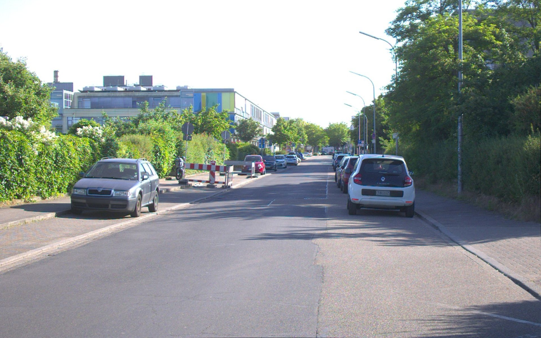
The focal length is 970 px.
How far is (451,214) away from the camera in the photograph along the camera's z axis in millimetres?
25288

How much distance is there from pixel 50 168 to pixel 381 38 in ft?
115

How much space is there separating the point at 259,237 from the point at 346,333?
9.36m

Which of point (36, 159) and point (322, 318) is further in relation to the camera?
point (36, 159)

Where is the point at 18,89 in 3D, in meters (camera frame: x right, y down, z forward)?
(-8.24, -2.50, 31.80)

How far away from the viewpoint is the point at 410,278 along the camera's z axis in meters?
12.0

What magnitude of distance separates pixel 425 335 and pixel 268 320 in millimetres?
1443

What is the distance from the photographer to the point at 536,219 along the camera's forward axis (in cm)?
2050

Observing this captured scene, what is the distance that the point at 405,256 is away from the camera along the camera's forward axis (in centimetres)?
1478

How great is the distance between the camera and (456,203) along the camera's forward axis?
30.9 meters

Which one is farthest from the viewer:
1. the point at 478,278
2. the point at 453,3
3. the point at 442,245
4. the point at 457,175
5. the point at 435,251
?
the point at 453,3

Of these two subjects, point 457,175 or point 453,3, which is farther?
point 453,3

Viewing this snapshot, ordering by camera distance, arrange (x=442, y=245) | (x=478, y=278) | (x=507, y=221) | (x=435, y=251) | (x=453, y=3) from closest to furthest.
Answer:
(x=478, y=278), (x=435, y=251), (x=442, y=245), (x=507, y=221), (x=453, y=3)

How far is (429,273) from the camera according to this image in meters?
12.7

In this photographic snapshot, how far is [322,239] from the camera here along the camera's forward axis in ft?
57.3

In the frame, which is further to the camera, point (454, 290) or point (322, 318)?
point (454, 290)

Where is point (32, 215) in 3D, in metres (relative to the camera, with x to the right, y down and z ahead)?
(-5.31, 1.10, 21.67)

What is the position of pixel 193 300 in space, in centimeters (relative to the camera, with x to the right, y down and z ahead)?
(-77, 136, 979)

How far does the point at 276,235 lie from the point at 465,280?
6271 millimetres

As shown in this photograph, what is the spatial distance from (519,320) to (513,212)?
571 inches

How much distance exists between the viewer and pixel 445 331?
27.1 ft

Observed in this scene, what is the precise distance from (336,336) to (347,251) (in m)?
7.33

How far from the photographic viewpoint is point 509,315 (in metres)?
9.38
